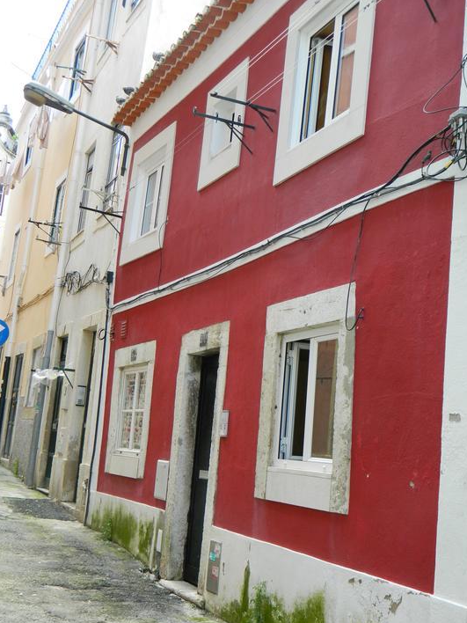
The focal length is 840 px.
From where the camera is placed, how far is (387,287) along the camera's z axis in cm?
536

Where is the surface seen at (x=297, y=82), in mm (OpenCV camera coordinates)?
(549, -1960, 7192)

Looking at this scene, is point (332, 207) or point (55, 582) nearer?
point (332, 207)

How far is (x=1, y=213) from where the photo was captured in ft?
102

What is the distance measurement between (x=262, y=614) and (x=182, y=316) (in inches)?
141

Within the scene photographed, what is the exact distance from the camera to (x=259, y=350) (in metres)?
6.98

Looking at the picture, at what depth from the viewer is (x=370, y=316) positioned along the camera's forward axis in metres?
5.48

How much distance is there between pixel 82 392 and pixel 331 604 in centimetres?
819

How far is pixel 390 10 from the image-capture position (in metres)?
5.90

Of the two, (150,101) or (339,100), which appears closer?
(339,100)

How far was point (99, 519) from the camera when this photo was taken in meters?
10.6

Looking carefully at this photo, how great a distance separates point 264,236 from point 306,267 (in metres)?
0.92

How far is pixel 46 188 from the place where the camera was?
719 inches

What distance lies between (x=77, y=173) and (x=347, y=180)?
388 inches

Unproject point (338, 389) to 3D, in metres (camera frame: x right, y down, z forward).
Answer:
(0.71, 0.53, 5.69)

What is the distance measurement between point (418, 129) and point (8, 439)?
599 inches

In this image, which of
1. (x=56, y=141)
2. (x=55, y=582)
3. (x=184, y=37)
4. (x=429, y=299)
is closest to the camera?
(x=429, y=299)

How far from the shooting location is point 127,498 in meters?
9.80

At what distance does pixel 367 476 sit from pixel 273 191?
288cm

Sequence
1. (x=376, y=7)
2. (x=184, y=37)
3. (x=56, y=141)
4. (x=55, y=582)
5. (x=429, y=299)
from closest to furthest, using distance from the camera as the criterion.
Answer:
(x=429, y=299) → (x=376, y=7) → (x=55, y=582) → (x=184, y=37) → (x=56, y=141)

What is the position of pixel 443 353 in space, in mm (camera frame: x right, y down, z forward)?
(1179, 234, 4718)

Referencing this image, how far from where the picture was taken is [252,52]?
812cm

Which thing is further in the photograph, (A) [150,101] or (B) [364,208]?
(A) [150,101]
